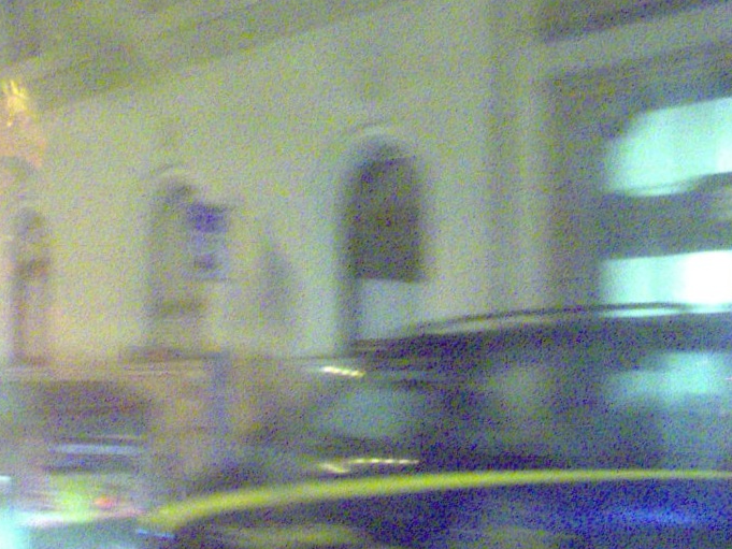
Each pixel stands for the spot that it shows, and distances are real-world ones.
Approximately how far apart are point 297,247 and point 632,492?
6.91 metres

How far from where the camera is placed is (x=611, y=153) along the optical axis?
8491 mm

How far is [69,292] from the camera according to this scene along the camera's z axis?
12906mm

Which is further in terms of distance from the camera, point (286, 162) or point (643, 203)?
point (286, 162)

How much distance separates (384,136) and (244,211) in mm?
1746

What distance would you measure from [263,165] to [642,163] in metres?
3.74

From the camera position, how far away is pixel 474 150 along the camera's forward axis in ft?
30.3

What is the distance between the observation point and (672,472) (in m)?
3.86

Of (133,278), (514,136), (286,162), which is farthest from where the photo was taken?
(133,278)

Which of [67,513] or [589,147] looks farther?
[589,147]

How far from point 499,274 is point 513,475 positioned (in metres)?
4.82

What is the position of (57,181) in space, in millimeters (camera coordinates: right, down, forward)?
(-3811, -1116, 13241)

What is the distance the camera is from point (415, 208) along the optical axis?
10.00 meters

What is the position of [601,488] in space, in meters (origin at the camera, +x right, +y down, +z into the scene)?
(0.88, 0.78, 4.00)

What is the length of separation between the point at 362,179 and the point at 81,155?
13.3 feet

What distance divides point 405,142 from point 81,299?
4.92m

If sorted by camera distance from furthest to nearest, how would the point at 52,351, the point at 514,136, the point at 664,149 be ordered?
the point at 52,351, the point at 664,149, the point at 514,136

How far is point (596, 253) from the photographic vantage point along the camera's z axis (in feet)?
27.3

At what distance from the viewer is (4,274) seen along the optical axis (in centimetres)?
1416

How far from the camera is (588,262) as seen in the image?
833cm

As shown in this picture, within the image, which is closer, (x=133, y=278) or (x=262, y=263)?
(x=262, y=263)

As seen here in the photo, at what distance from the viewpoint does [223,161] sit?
11.2 metres

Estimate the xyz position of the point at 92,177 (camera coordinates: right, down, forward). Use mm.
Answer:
(-3261, -1114, 12796)
